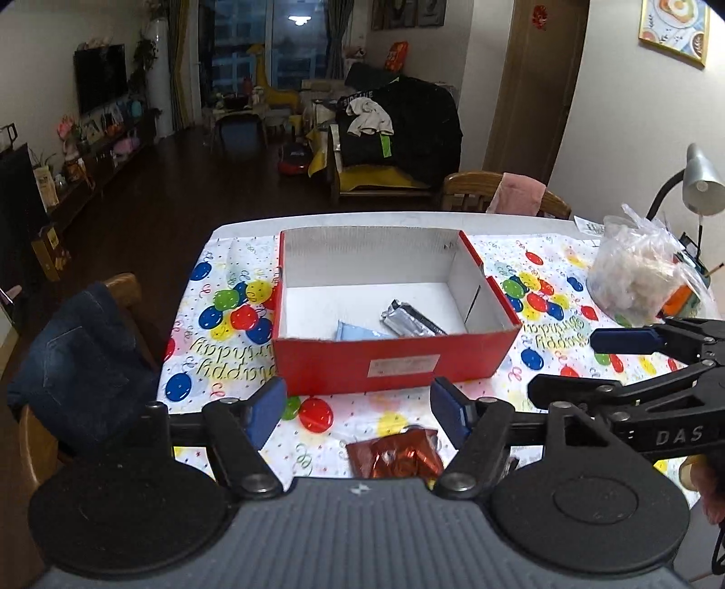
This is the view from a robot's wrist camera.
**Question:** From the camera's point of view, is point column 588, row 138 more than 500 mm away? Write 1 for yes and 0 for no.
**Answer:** 1

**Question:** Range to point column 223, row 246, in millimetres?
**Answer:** 616 mm

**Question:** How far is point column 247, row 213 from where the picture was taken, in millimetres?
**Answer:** 2145 mm

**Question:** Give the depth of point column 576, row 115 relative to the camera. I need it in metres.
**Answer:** 1.03 m

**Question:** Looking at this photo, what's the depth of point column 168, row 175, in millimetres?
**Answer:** 2655 mm

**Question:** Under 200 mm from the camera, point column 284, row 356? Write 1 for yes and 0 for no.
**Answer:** 0

